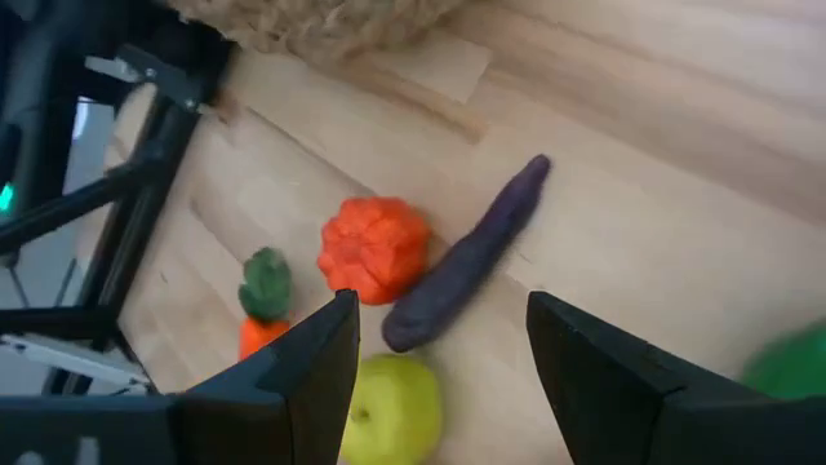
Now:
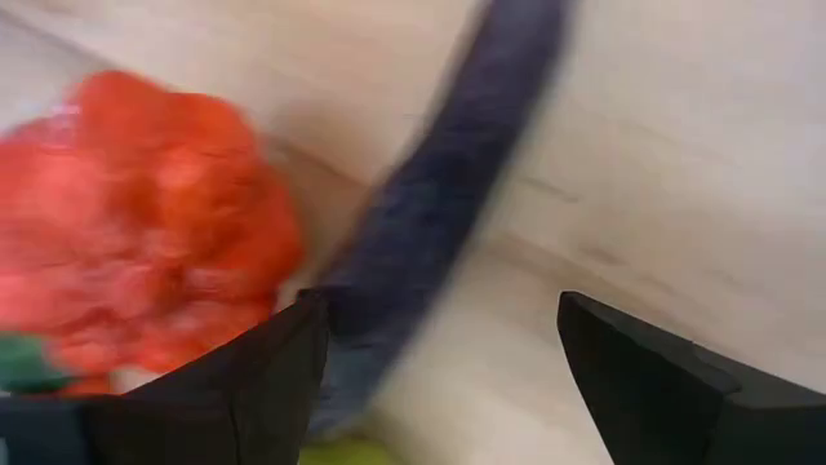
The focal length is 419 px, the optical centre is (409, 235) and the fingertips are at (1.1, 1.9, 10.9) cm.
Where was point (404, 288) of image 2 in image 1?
[459, 287]
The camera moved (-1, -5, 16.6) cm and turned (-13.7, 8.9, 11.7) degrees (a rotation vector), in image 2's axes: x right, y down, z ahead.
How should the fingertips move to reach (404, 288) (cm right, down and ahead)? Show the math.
Match in image 1: (459, 287)
Lens distortion: small
Corrected for the turn = (459, 287) rotated by (13.7, -8.9, -11.7) degrees = (393, 182)
Shift in y = 182 - 288 = -106 px
Pixels from centre = 182 - 235 = -53 px
Depth = (focal length * move down - pixels from centre * move ahead) / shift = (419 * (-5) - (-53) * 16.6) / (-106) = (-2095 - (-879.8)) / (-106) = -1215.2 / (-106) = 11.5 cm
Right of the camera = (x - centre x) * depth / focal length = (404 - 409) * 11.5 / 419 = -0.1 cm
Down from the camera = (y - centre y) * depth / focal length = (288 - 235) * 11.5 / 419 = 1.5 cm
From the fingertips = (right, down, depth) - fingertips = (-0.1, 1.5, 11.5) - (1.1, 1.9, 10.9) = (-1.2, -0.4, 0.6) cm
Between the fingers? maybe
